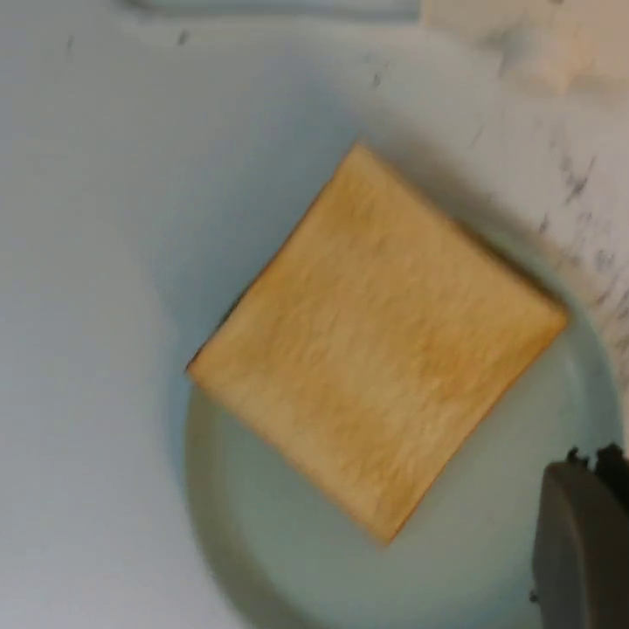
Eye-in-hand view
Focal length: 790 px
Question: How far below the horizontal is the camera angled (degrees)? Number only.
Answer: 76

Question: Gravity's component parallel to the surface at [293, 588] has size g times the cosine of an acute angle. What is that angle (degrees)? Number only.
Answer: 87

